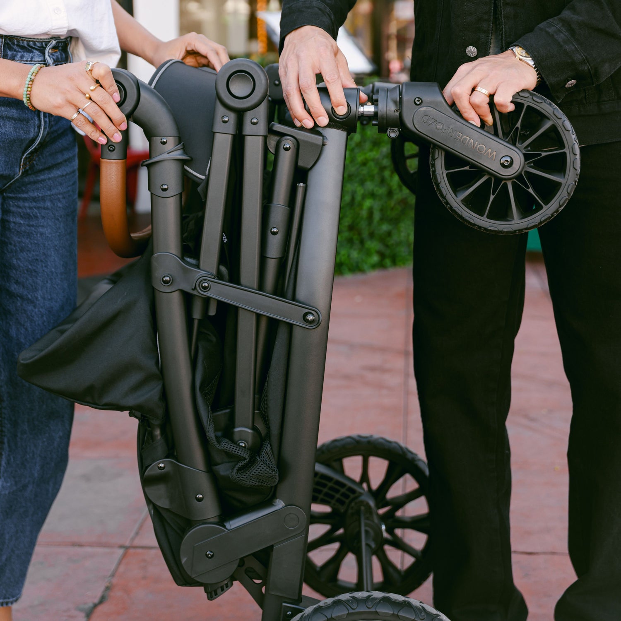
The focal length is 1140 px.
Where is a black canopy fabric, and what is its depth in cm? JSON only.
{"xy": [104, 347], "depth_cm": 149.0}
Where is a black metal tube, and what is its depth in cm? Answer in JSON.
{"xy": [310, 344], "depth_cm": 149.3}
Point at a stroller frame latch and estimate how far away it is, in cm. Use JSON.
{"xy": [227, 292], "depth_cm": 146.8}
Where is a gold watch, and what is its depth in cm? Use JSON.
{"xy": [525, 59], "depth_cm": 152.0}
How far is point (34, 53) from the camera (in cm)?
161.2
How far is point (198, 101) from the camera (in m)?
1.522
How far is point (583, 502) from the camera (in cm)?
180.9
